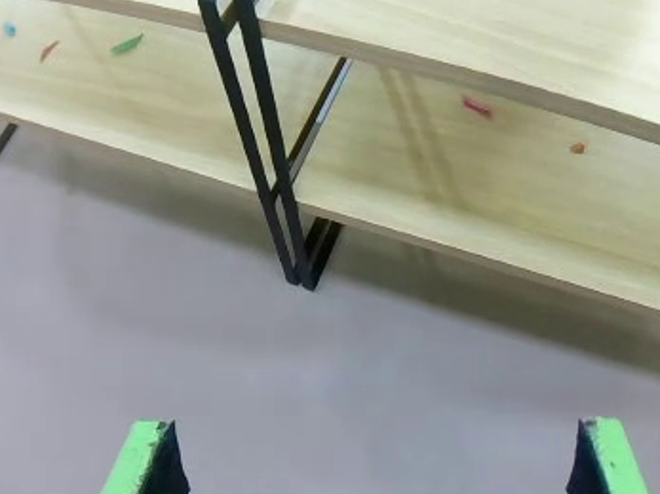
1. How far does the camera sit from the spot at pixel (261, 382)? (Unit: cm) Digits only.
60.1
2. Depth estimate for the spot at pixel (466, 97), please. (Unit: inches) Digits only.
20.7
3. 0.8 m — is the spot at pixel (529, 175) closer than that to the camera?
yes
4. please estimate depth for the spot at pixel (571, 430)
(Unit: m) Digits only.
0.558
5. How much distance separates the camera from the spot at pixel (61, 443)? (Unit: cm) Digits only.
58.8
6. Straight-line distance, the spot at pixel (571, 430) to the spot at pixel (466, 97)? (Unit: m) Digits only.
0.298
